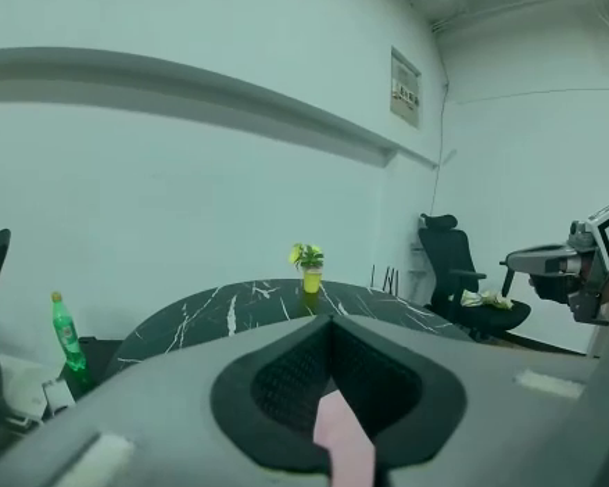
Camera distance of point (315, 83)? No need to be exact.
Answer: 82 cm
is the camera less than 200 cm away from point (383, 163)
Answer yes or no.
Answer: yes
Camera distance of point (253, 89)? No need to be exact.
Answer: 73 cm
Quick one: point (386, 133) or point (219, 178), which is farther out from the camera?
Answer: point (386, 133)
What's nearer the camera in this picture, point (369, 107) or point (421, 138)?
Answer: point (369, 107)
